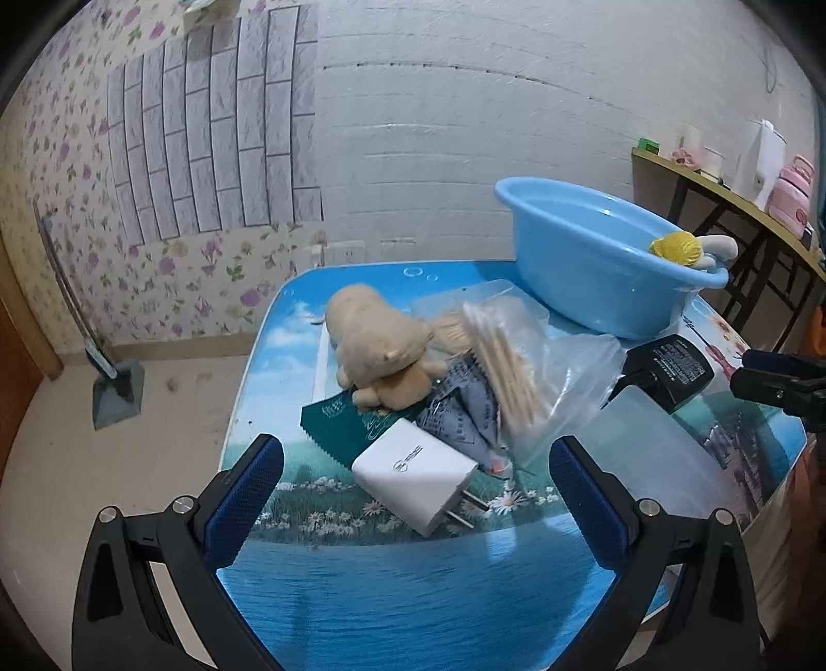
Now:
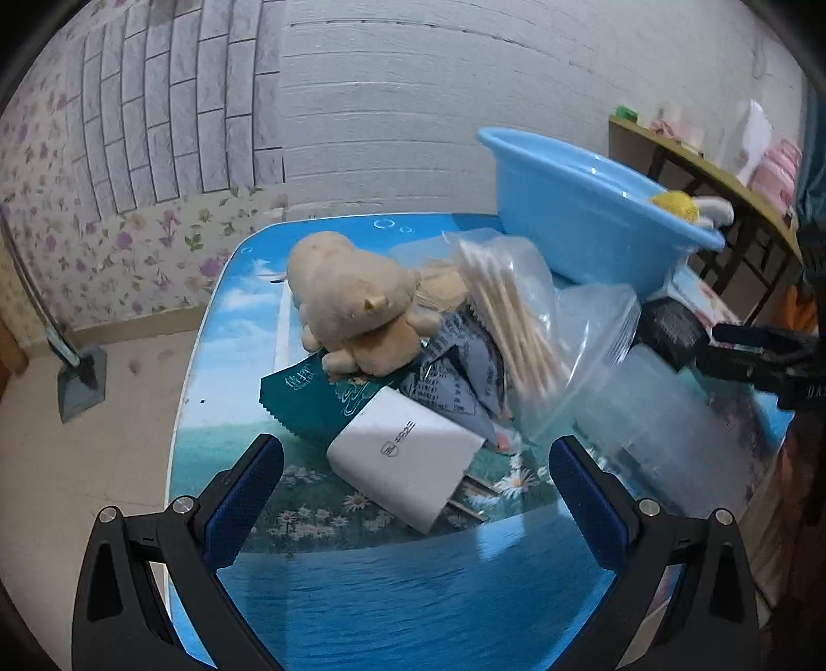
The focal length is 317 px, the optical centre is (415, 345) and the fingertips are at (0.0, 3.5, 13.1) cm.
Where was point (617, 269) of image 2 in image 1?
[622, 312]
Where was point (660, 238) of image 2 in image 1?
[660, 283]
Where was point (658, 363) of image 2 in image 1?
[648, 402]
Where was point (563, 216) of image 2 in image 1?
[569, 266]
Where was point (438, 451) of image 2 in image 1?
[440, 470]
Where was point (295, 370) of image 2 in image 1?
[330, 402]
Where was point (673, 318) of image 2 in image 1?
[676, 356]
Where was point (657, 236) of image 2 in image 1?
[657, 281]
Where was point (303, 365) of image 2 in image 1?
[337, 398]
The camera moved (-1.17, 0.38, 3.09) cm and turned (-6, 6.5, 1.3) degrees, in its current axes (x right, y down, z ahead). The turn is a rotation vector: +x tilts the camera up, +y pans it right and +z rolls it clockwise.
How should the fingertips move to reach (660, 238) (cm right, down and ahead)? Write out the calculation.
Match in image 1: (660, 283)
Lens distortion: too large to triangulate
Estimated depth ≈ 15.8 cm
Right of the camera ≈ 16.6 cm
Down from the camera ≈ -7.2 cm
From the fingertips = (right, down, depth) - fingertips = (16.6, -7.2, 15.8) - (0.0, 3.5, 13.1) = (16.6, -10.7, 2.7) cm
Between the fingers? no
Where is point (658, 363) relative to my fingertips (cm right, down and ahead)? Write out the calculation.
Match in image 1: (648, 402)
Lens distortion: noticeable, but triangulation still works here
With the camera's turn undone = (648, 402) rotated by (6, -6.5, -1.3) degrees = (595, 361)
Parallax in x = 595 - 658 = -63 px
Pixels from centre = 595 - 415 = 180 px
Depth = (focal length · move right - pixels from centre · move ahead) / parallax = (317 · (-1.17) - 180 · 3.09) / (-63) = (-370.89 - 556.2) / (-63) = -927.09 / (-63) = 14.7 cm
Right of the camera ≈ 14.4 cm
Down from the camera ≈ 1.0 cm
From the fingertips = (right, down, depth) - fingertips = (14.4, 1.0, 14.7) - (0.0, 3.5, 13.1) = (14.4, -2.5, 1.6) cm
Between the fingers? no
